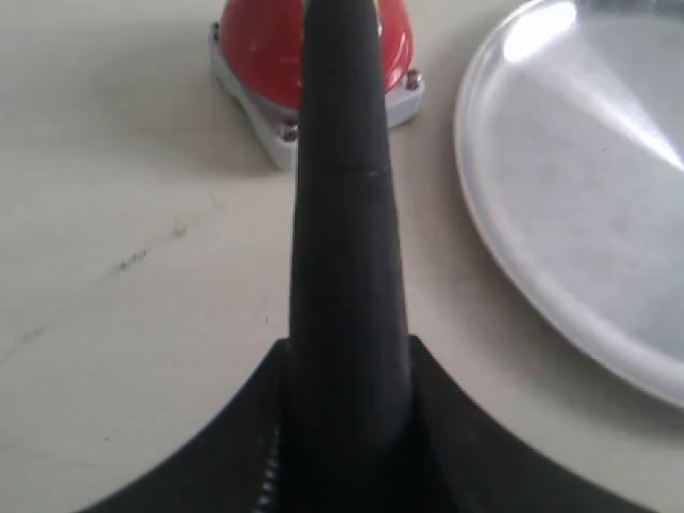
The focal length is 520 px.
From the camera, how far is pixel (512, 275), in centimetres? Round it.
around 25 centimetres
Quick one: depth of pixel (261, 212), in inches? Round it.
around 10 inches
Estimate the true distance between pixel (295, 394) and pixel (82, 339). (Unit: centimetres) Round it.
around 18 centimetres
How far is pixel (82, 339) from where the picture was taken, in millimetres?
around 231 millimetres
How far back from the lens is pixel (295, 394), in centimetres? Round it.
around 9 centimetres
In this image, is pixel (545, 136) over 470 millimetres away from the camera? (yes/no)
no
